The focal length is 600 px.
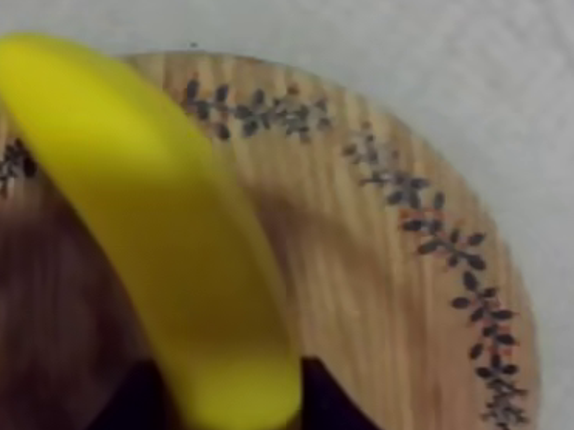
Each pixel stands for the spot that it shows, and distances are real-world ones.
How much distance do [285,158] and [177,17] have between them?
7.8 centimetres

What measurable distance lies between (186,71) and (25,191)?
3.18 inches

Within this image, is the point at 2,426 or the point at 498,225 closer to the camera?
the point at 2,426

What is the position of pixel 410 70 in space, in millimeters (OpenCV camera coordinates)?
(57, -65, 262)

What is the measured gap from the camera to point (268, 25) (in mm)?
253

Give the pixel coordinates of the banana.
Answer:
[157,240]

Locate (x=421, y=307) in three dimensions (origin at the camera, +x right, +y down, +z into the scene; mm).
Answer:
(58, 39, 252)

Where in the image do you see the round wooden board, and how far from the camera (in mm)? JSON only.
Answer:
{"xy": [404, 302], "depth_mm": 252}

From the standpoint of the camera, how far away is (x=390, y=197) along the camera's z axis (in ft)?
0.811

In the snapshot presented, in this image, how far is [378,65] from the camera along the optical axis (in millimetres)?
260

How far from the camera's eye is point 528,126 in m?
0.270

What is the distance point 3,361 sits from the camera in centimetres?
22.5

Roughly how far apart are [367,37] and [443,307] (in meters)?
0.123

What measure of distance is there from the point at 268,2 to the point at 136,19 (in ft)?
0.191

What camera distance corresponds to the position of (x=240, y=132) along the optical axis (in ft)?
0.780

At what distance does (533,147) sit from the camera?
0.887 ft

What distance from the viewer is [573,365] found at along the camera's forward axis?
0.896 feet

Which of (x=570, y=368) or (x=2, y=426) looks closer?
(x=2, y=426)
